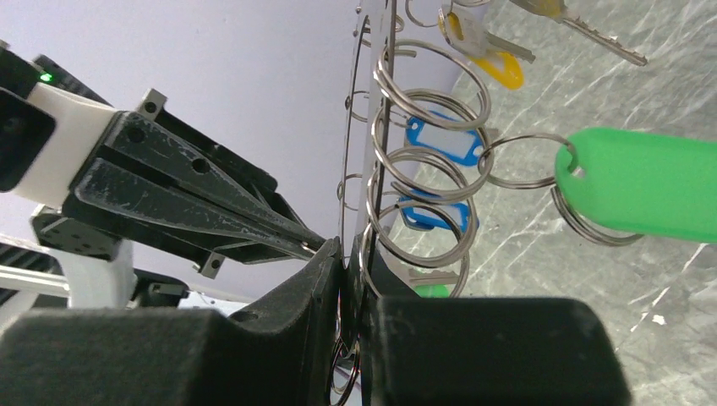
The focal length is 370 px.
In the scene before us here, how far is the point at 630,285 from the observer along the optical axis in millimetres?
273

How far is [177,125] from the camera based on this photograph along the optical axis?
0.21 meters

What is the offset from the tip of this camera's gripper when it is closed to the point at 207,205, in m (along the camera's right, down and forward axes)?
(-0.076, -0.017, 0.041)

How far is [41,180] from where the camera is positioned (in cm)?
17.4

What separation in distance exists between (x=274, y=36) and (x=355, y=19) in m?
0.14

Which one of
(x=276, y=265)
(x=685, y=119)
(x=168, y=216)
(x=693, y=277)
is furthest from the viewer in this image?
(x=276, y=265)

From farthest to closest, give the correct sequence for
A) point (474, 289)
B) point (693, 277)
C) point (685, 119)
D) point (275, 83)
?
point (275, 83) → point (474, 289) → point (685, 119) → point (693, 277)

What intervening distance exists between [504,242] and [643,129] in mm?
180

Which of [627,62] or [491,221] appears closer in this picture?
[627,62]

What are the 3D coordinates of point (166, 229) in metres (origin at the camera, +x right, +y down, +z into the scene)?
(-0.111, 0.016, 0.203)

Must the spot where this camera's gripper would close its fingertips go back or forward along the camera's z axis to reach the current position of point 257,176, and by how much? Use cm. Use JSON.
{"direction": "forward", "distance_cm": 9.5}

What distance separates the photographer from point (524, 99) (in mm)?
459

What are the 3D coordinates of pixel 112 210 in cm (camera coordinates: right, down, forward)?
(-12.3, 0.4, 17.7)

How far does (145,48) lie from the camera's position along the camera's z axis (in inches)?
23.77

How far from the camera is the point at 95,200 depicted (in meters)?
0.17

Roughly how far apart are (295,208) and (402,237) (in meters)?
0.23

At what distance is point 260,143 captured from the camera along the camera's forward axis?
2.274 feet

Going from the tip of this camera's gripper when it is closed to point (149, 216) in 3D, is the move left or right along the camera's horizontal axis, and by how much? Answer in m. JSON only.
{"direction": "left", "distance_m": 0.102}

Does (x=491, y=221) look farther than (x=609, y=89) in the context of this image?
Yes

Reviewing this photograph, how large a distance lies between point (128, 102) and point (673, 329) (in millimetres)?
776

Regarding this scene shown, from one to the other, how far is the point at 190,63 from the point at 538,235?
0.60 m

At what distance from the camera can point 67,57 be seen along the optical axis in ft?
1.96

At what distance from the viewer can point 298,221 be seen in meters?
0.22

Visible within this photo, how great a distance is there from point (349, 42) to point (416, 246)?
375 millimetres

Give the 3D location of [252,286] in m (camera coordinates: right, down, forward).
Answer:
(-0.257, 0.193, 0.834)

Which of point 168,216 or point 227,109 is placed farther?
point 227,109

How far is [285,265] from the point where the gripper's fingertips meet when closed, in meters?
0.70
